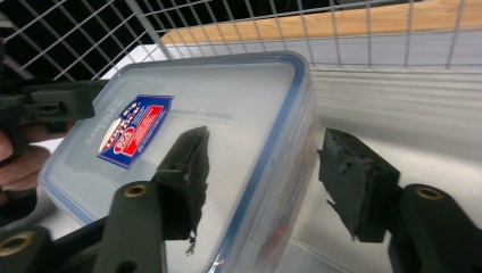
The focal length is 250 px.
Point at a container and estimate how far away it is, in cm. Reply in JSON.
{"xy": [243, 94], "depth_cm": 13.8}
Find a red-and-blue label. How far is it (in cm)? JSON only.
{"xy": [134, 127], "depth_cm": 17.7}
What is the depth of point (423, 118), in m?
0.161
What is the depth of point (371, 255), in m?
0.127
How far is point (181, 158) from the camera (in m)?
0.076
